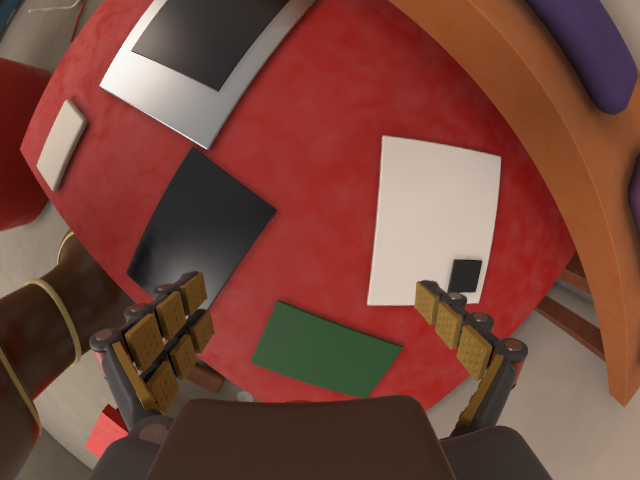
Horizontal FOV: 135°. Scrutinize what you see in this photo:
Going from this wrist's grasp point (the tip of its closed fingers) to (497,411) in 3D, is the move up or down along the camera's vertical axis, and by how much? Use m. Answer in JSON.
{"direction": "down", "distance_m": 0.016}

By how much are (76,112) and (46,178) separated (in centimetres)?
13.0

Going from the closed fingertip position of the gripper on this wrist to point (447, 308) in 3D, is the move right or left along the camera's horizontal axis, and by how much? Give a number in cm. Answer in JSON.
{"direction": "right", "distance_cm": 7.0}

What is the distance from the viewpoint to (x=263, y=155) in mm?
313

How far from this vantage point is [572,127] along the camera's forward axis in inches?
6.08

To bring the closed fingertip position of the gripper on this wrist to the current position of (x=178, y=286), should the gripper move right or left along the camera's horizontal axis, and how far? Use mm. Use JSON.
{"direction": "left", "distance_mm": 72}

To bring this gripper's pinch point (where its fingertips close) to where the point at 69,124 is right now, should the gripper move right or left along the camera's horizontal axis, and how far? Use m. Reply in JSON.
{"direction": "left", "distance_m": 0.392}

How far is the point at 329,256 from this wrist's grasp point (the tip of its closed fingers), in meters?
0.18

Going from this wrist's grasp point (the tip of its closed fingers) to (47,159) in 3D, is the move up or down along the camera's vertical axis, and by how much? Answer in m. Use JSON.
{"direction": "up", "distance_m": 0.175}

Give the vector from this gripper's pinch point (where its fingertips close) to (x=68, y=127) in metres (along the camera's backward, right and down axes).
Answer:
(-0.110, -0.395, -0.217)

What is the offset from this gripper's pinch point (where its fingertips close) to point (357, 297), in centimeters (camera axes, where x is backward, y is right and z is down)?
(-19.1, 5.5, 3.9)

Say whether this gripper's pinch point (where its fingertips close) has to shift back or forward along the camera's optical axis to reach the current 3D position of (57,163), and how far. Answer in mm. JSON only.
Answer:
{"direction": "forward", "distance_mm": 122}

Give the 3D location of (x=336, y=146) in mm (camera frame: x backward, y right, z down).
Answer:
(-312, 20, -112)

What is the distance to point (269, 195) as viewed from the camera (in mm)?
324

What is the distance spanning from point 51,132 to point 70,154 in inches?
2.82

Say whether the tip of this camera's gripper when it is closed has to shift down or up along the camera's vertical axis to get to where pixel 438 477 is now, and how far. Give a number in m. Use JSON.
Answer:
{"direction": "up", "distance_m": 0.016}

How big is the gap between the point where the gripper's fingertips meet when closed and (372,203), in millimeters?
196

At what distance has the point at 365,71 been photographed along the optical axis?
29.1 cm

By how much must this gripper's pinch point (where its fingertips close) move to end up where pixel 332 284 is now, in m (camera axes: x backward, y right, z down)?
(-0.187, 0.021, 0.020)

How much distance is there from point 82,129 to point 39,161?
0.428 ft
